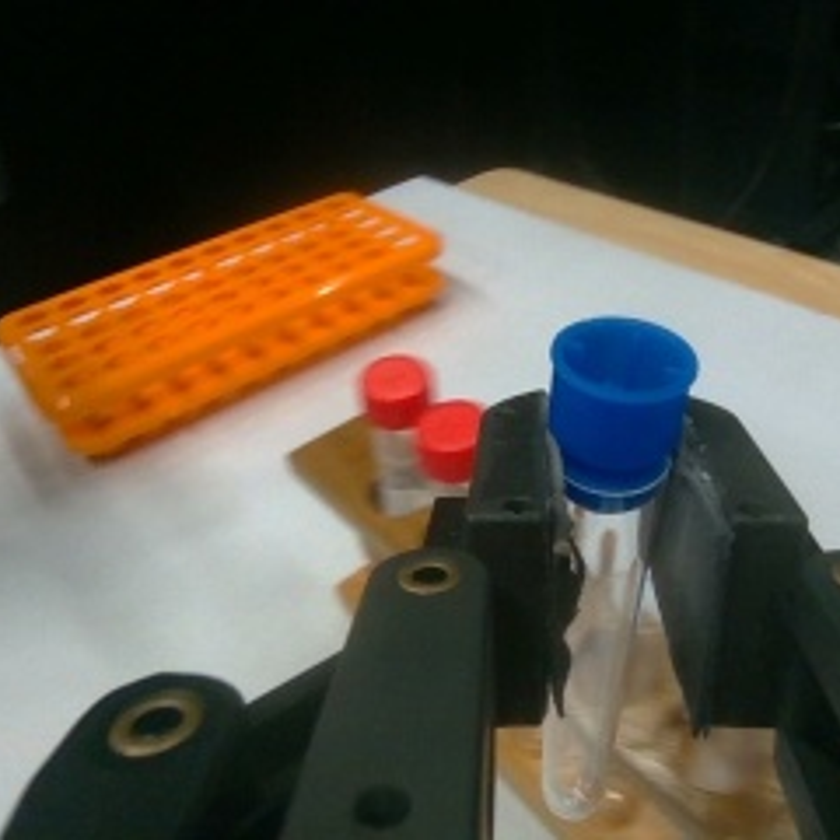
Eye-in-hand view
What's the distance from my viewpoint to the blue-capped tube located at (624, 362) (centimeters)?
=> I'd estimate 7.7 cm.
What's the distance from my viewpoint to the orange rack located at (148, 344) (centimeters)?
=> I'd estimate 40.3 cm.
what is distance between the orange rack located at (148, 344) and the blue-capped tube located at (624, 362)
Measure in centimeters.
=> Around 39.0 cm, point to point.
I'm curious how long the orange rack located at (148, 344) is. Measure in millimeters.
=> 236 mm.
